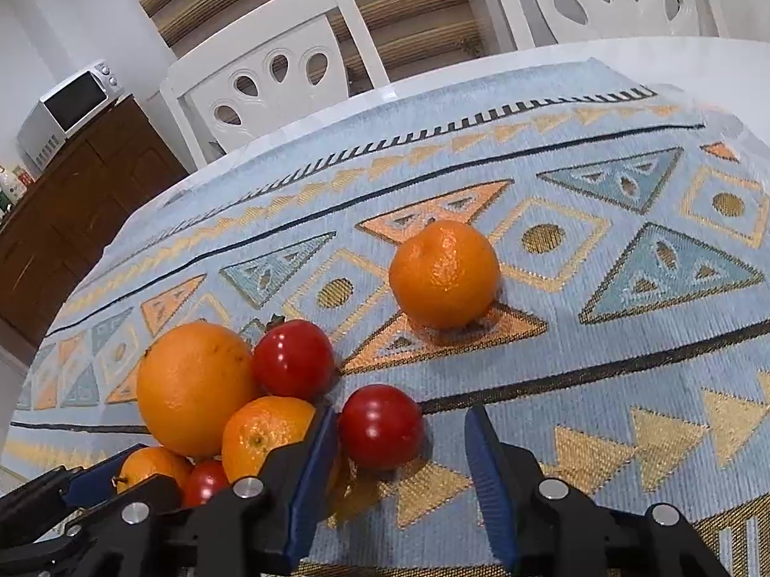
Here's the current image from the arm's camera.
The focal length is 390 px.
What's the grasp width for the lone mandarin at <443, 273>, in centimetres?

around 4.1 centimetres

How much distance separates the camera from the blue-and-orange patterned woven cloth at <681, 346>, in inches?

around 4.4 inches

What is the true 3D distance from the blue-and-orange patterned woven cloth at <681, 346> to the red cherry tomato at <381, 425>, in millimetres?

around 108 millimetres

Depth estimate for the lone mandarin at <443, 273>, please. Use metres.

around 0.134 metres

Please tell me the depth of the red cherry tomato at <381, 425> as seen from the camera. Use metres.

around 0.117 metres

